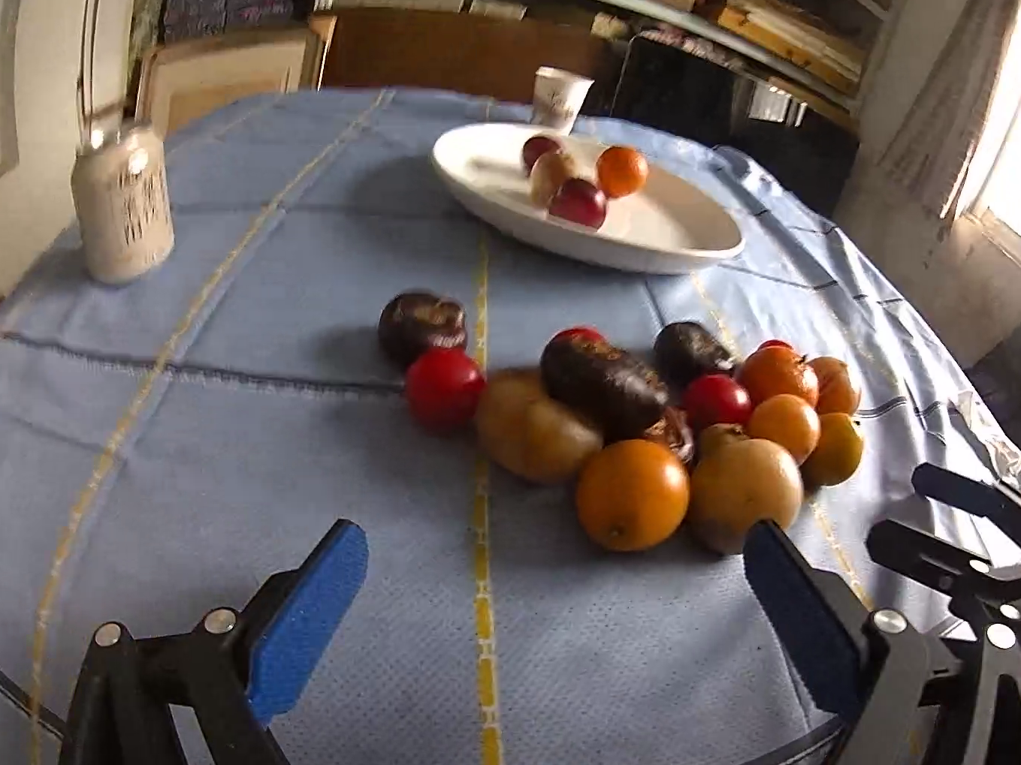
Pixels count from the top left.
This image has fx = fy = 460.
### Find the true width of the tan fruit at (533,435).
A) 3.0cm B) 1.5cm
A)

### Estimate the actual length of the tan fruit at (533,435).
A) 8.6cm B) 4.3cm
B)

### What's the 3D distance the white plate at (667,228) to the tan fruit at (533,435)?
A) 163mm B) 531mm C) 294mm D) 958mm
C)

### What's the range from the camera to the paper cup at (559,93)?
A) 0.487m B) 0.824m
A)

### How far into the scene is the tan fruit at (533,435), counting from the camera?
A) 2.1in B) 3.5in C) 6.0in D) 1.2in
C)

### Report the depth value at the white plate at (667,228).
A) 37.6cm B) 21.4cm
A)

